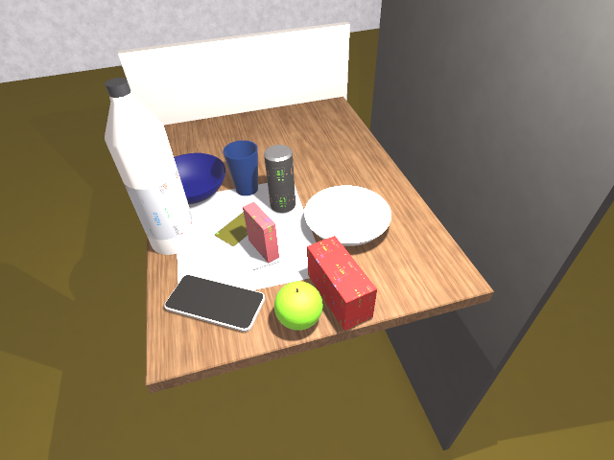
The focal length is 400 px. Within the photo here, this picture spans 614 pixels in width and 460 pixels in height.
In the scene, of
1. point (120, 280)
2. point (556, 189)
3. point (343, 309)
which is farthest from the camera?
point (120, 280)

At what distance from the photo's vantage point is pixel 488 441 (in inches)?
51.25

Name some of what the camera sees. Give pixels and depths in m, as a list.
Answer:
- card [233, 231]: 0.781 m
- can [280, 177]: 0.748 m
- box [261, 232]: 0.674 m

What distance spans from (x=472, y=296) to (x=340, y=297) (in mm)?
237

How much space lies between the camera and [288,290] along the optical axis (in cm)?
59.3

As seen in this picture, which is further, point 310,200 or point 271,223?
point 310,200

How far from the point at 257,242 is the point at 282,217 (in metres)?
0.109

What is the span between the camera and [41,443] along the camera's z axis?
1.338 metres

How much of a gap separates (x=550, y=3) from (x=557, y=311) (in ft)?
4.730

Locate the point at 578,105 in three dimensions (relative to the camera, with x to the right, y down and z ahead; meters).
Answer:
(0.379, -0.173, 0.555)

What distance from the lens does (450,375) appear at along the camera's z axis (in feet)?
3.678

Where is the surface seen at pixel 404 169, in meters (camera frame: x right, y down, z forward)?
(0.276, -0.172, 1.127)

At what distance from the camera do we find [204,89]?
1.056 metres

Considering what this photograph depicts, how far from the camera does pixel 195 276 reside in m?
0.692

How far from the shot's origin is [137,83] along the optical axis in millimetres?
1001

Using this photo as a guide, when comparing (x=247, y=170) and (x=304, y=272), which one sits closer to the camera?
(x=304, y=272)

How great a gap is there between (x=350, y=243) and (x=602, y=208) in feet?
1.213

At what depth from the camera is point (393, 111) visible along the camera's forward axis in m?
1.115
